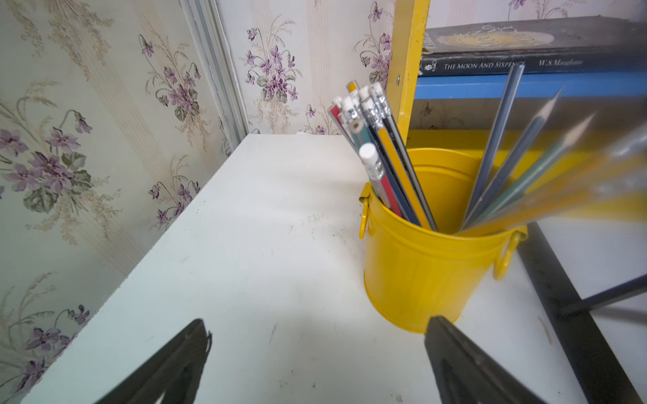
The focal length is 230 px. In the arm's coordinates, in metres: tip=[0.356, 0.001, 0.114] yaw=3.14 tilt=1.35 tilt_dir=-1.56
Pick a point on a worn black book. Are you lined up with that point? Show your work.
Worn black book: at (578, 44)
Spot straight below the gripper: (329, 397)
Error right in the picture: about 0.238 m
Error up in the picture: about 0.198 m
Picture right, in the arm's axes = (cos(yaw), sin(yaw)) = (cos(3.14), sin(3.14)) = (-1.000, 0.002)
Picture up, in the arm's axes = (-sin(yaw), cos(yaw)) = (-0.002, -1.000)
Move = error right * picture right + error up * picture up = 0.238 * (-1.000, 0.002) + 0.198 * (-0.002, -1.000) = (-0.238, -0.198) m
Goal = tip + move = (0.356, 0.001) + (-0.238, -0.198) = (0.118, -0.197) m
Distance to move = sqrt((-0.238)^2 + (-0.198)^2) = 0.310 m
Lined up (within 0.02 m)? 0.310 >= 0.02, so no
